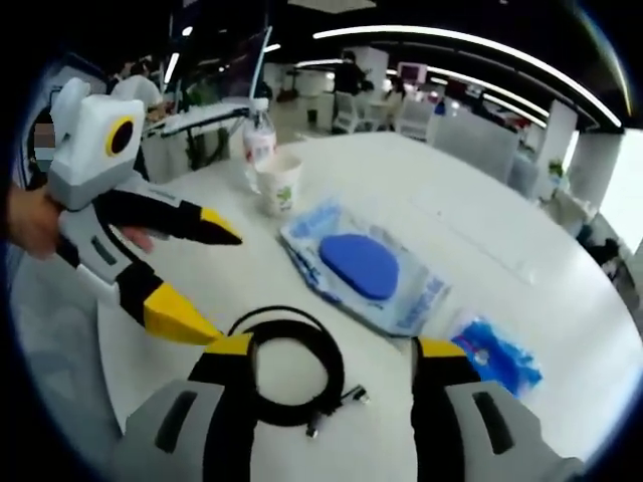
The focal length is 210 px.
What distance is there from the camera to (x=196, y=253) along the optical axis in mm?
257

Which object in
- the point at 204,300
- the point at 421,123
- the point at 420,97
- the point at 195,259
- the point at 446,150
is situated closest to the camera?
the point at 204,300

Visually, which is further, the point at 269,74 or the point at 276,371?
the point at 269,74

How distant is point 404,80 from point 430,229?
3.321 meters

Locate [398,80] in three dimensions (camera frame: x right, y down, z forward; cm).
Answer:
(102.0, -246.7, 239.3)

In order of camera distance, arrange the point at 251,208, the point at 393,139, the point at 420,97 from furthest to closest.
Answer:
the point at 420,97 → the point at 393,139 → the point at 251,208

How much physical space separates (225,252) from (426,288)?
0.259m

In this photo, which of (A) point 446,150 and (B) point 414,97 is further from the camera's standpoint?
(B) point 414,97

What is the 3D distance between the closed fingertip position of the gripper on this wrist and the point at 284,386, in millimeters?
89

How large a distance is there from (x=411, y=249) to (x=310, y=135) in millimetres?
3581

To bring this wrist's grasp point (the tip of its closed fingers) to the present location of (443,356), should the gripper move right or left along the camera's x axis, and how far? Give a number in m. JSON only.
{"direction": "right", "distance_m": 0.040}

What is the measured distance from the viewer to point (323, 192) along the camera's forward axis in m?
0.399

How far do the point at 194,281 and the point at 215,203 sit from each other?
18.5cm

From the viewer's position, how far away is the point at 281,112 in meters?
3.932

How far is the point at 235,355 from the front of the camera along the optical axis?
0.080m

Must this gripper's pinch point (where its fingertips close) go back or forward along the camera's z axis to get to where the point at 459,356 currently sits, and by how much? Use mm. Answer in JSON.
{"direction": "back", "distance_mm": 53}

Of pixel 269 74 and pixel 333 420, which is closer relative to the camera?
pixel 333 420

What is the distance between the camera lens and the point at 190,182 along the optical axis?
41.9 cm

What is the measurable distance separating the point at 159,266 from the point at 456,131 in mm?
1297

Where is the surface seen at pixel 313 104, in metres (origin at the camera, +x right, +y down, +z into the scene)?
(-0.351, -2.942, 3.794)

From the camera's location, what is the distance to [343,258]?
25.7cm

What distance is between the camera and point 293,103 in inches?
159.34

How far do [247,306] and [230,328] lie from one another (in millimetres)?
32

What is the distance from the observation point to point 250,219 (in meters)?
0.322

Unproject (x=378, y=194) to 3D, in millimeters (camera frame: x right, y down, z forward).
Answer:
(95, -100, 413)

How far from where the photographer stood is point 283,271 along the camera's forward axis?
0.251 metres

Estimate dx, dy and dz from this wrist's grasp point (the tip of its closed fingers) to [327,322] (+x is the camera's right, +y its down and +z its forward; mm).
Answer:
(-15, 24, 78)
